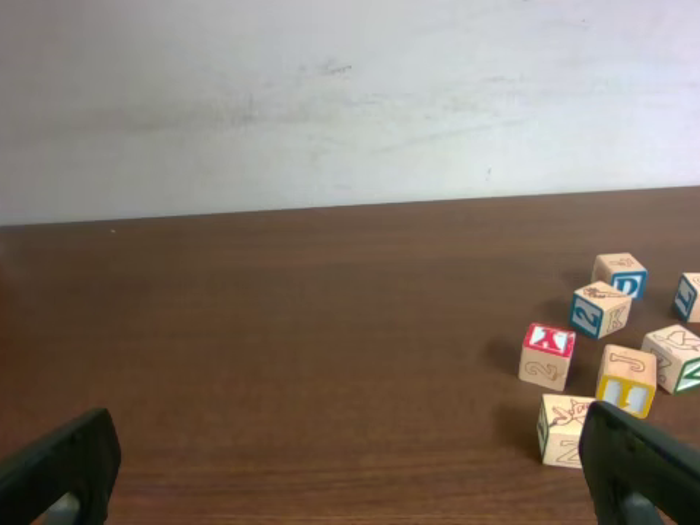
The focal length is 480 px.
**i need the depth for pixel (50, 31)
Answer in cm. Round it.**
54

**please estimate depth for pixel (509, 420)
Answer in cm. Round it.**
31

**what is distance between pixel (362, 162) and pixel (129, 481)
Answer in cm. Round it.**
44

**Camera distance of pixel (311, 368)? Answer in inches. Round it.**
14

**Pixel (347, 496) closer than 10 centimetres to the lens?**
No.

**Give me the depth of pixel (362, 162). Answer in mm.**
608

